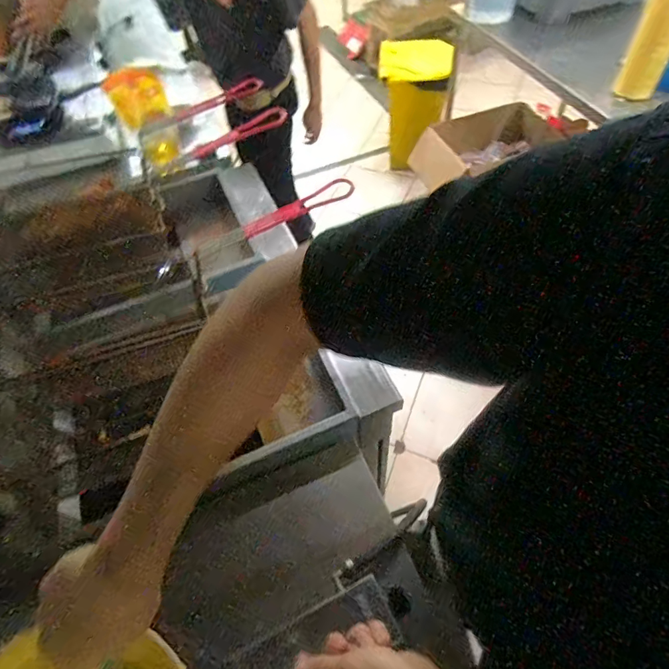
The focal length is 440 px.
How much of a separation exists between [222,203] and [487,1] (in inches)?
54.87

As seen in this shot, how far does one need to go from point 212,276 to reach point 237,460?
0.422 meters

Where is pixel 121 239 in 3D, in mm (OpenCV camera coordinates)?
(-486, -216, 1004)

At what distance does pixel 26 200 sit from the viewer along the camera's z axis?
1.218 meters

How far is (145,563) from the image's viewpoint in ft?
1.992

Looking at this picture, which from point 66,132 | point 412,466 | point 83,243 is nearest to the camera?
point 83,243

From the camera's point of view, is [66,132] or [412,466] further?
[412,466]

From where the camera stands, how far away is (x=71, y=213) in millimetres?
966

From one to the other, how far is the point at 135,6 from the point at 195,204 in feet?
5.366

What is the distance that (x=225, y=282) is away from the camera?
3.178 ft

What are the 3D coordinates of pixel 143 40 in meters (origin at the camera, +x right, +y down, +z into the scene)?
(-0.844, -1.295, 1.942)

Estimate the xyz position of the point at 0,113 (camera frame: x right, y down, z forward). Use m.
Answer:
(-0.969, -0.641, 1.280)

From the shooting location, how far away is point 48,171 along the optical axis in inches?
48.60

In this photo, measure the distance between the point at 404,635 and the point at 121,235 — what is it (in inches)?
37.37

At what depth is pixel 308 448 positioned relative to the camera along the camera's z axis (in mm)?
785

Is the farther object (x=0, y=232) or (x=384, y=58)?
(x=384, y=58)

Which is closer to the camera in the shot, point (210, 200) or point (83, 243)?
point (83, 243)

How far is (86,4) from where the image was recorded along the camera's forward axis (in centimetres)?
169.9

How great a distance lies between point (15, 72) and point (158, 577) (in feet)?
5.167

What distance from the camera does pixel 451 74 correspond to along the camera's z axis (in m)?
2.065

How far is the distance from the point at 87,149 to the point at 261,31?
61.5 centimetres

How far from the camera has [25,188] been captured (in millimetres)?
1219

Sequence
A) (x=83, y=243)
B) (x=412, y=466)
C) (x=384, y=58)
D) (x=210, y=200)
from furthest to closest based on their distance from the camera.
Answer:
(x=384, y=58) > (x=412, y=466) > (x=210, y=200) > (x=83, y=243)
